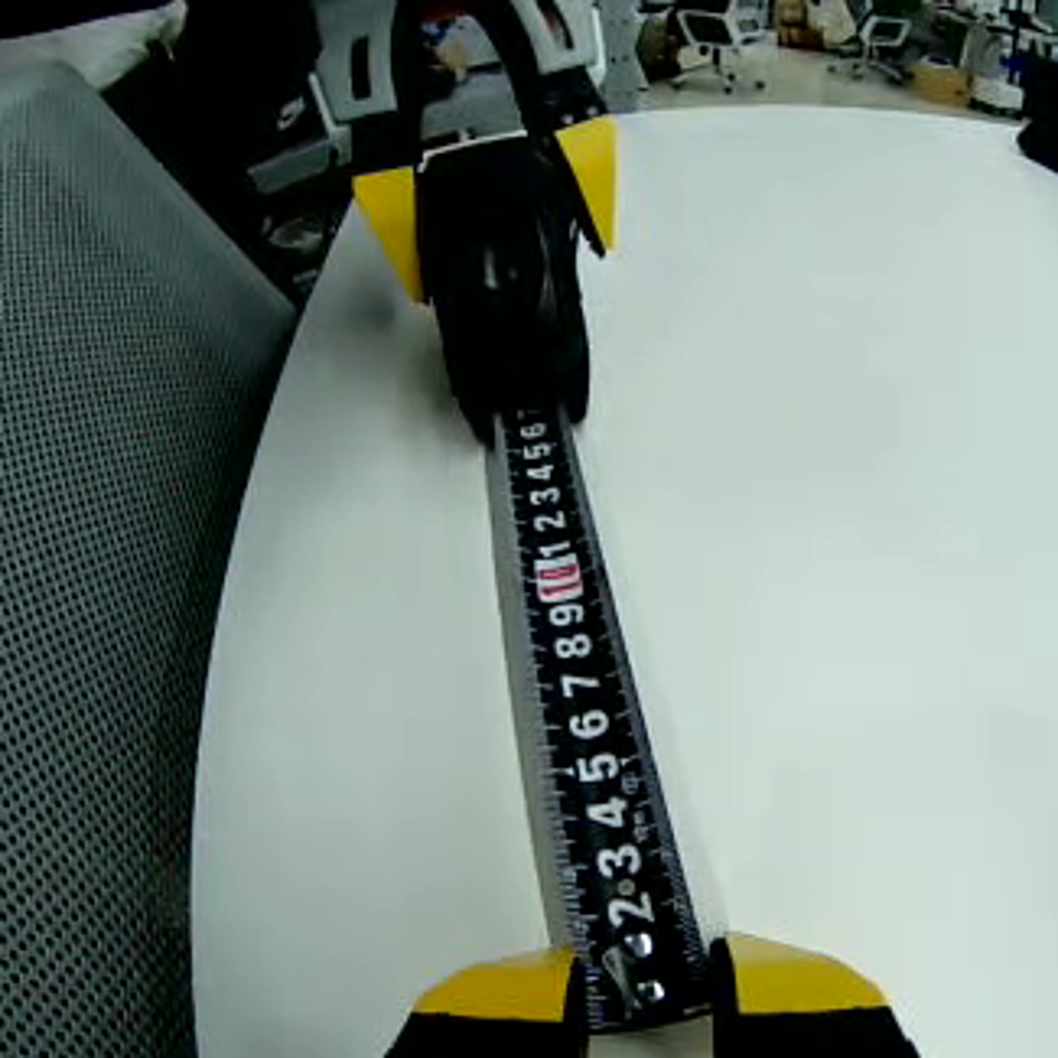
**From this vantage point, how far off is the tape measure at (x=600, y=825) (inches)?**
around 5.2 inches

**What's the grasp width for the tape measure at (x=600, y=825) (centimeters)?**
around 2.6 centimeters

